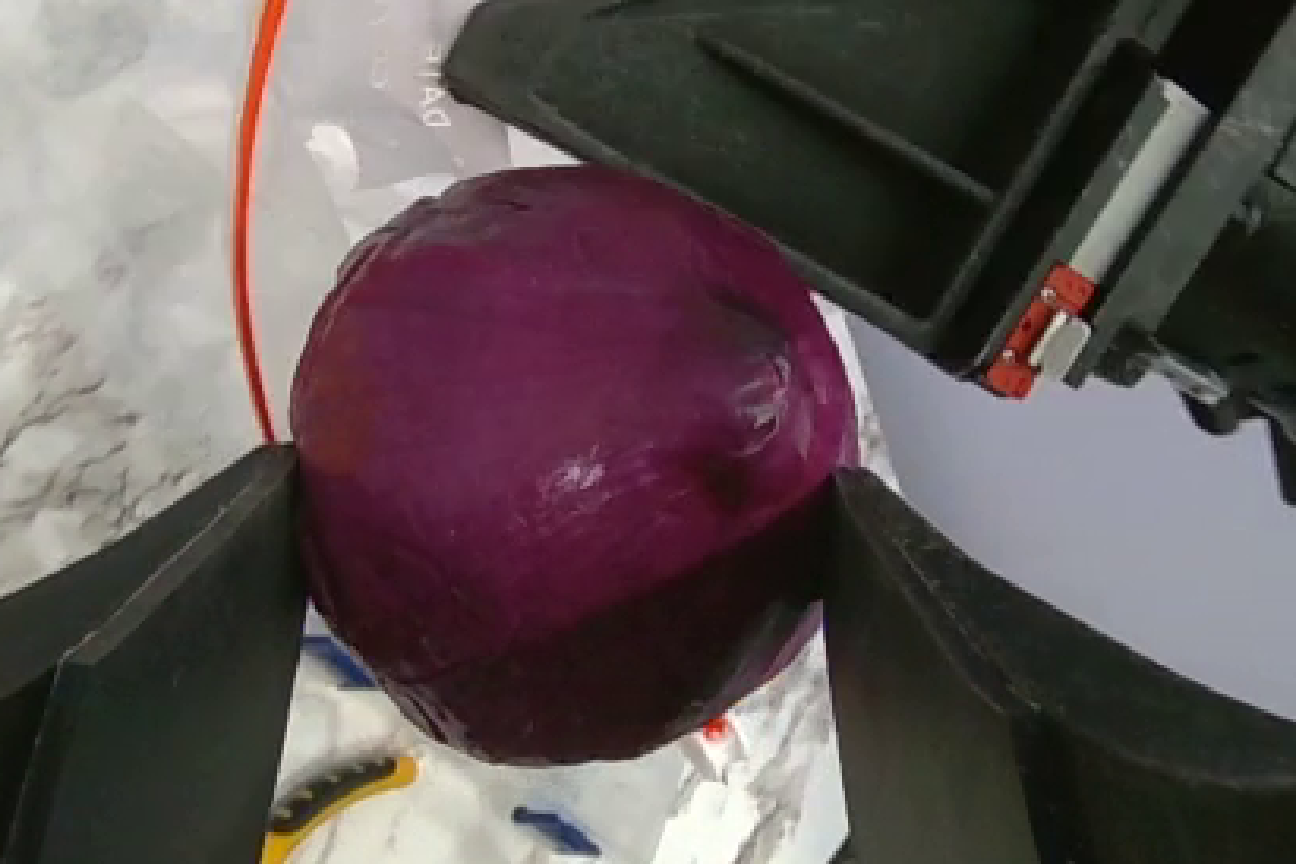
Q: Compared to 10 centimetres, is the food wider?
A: no
